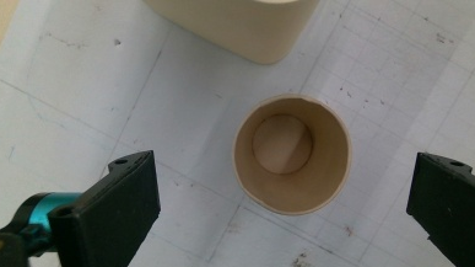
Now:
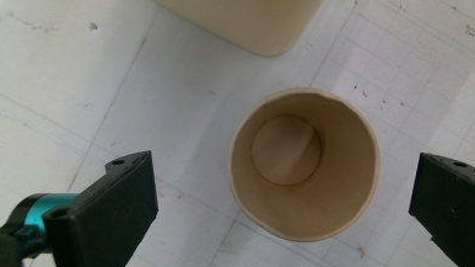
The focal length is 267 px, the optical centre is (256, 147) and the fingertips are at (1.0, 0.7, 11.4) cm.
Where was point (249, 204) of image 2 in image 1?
[251, 189]
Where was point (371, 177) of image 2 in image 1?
[345, 165]
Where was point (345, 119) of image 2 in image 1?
[326, 119]
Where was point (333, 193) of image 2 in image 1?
[318, 179]
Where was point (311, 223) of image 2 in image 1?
[299, 202]
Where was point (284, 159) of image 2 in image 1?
[281, 152]
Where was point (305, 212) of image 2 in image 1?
[295, 194]
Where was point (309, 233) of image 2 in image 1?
[297, 208]
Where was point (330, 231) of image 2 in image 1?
[313, 207]
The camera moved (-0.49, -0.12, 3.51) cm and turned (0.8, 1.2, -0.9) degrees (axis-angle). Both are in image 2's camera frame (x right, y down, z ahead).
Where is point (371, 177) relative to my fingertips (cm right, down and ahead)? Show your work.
In image 1: (345, 165)
Lens distortion: small
Corrected for the turn = (345, 165) rotated by (-0.8, -1.2, 0.9) degrees = (339, 170)
Parallax in x = 339 - 371 = -32 px
Pixels from centre = 339 - 256 = 83 px
Depth = (focal length * move right - pixels from centre * move ahead) / parallax = (267 * (-0.49) - 83 * 3.51) / (-32) = (-130.83 - 291.33) / (-32) = -422.16 / (-32) = 13.2 cm
Right of the camera = (x - centre x) * depth / focal length = (371 - 256) * 13.2 / 267 = 5.7 cm
Down from the camera = (y - centre y) * depth / focal length = (177 - 147) * 13.2 / 267 = 1.5 cm
Offset = (right, down, depth) - fingertips = (5.7, 1.5, 13.2) - (1.0, 0.7, 11.4) = (4.7, 0.8, 1.8) cm
Between the fingers? no
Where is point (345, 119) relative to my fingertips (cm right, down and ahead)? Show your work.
In image 1: (326, 119)
Lens distortion: small
Corrected for the turn = (326, 119) rotated by (-0.8, -1.2, 0.9) degrees = (320, 124)
Parallax in x = 320 - 345 = -25 px
Pixels from centre = 320 - 256 = 64 px
Depth = (focal length * move right - pixels from centre * move ahead) / parallax = (267 * (-0.49) - 64 * 3.51) / (-25) = (-130.83 - 224.64) / (-25) = -355.47 / (-25) = 14.2 cm
Right of the camera = (x - centre x) * depth / focal length = (345 - 256) * 14.2 / 267 = 4.7 cm
Down from the camera = (y - centre y) * depth / focal length = (119 - 147) * 14.2 / 267 = -1.5 cm
Offset = (right, down, depth) - fingertips = (4.7, -1.5, 14.2) - (1.0, 0.7, 11.4) = (3.7, -2.2, 2.8) cm
Between the fingers? no
